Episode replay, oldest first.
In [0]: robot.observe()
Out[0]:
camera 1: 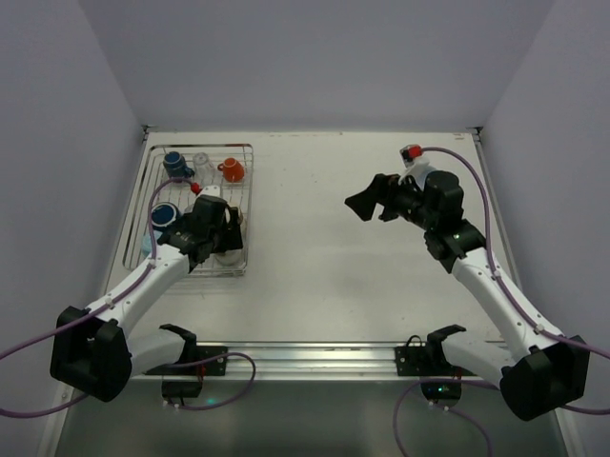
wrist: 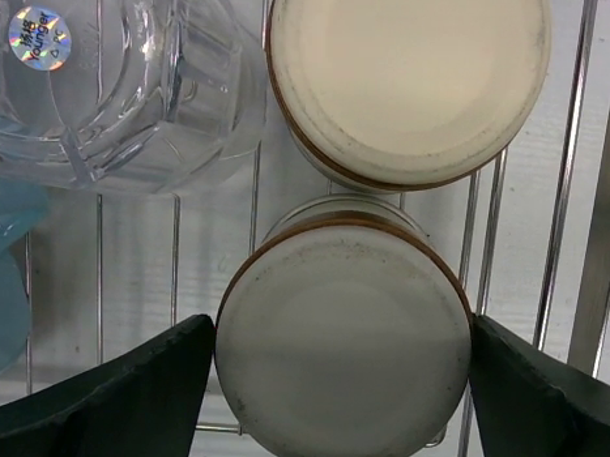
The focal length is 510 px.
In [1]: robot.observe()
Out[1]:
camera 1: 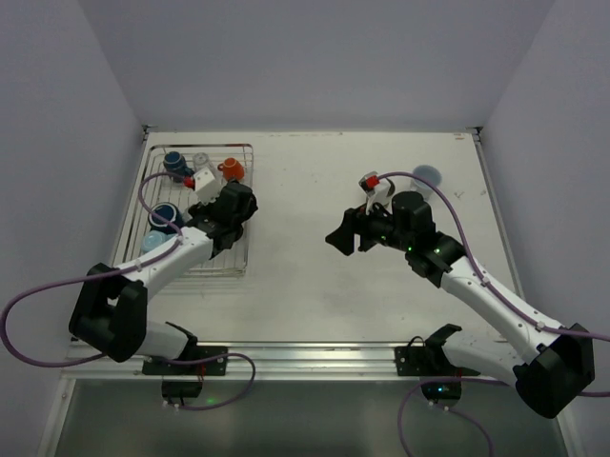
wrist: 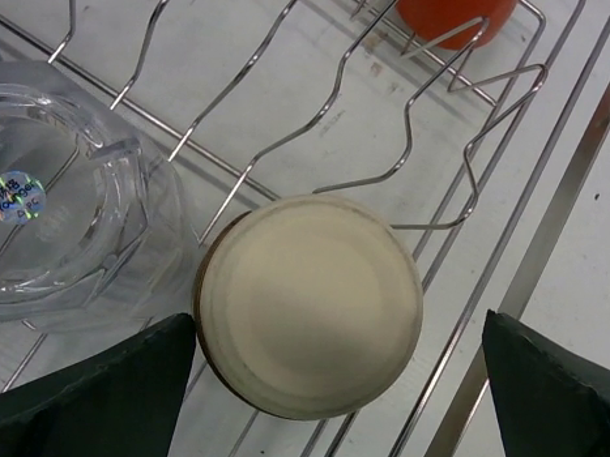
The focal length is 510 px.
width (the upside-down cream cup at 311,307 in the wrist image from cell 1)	7cm
